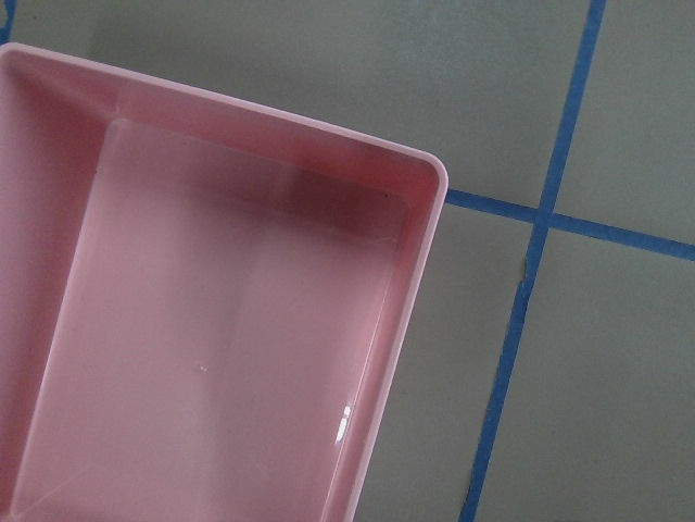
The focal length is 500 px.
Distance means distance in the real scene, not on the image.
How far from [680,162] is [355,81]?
8.94 inches

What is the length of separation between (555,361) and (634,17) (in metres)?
0.24

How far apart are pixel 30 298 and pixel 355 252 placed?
0.22 meters

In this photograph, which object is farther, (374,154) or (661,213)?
(661,213)

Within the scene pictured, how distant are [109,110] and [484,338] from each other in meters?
0.30

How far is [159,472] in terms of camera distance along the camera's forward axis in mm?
359

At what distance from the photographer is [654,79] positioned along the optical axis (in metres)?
0.34

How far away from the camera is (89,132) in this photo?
13.42 inches

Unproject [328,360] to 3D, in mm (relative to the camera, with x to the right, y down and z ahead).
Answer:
(-14, 71, 352)

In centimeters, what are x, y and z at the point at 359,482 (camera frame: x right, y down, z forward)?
(0.6, 11.2, 25.3)

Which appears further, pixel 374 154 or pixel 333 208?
pixel 333 208

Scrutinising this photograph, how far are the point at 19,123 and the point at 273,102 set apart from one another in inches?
6.08

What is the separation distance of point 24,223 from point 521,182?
32.2 cm

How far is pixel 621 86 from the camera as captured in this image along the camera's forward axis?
339 millimetres

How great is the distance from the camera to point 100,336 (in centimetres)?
35.9

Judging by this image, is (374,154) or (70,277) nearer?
(374,154)

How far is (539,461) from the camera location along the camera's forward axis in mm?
347

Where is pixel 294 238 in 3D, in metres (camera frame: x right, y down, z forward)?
(-0.038, -0.014, 0.351)

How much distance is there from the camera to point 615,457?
1.128 ft

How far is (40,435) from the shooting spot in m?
0.36

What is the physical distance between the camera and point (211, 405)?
0.36 meters
